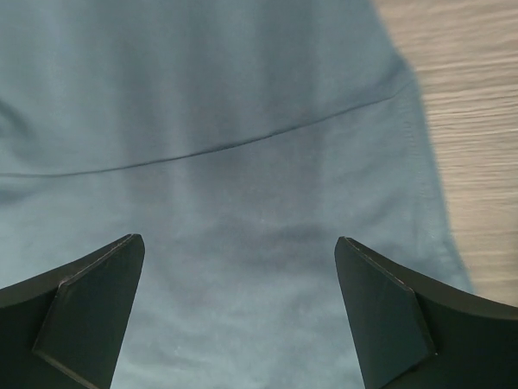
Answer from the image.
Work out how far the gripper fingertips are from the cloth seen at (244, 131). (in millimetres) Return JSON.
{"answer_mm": 58}
